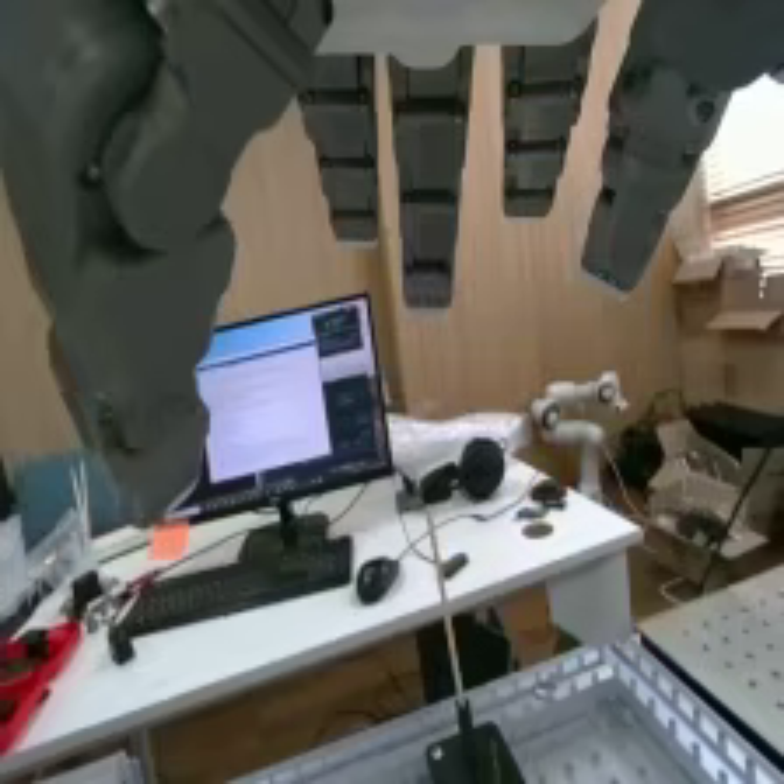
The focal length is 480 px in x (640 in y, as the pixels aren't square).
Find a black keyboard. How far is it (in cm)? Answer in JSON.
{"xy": [239, 586], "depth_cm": 91.7}
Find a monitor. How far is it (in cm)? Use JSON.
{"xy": [295, 400], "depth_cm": 108.0}
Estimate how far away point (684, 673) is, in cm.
45.7
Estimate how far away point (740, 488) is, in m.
2.07
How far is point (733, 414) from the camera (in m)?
2.29
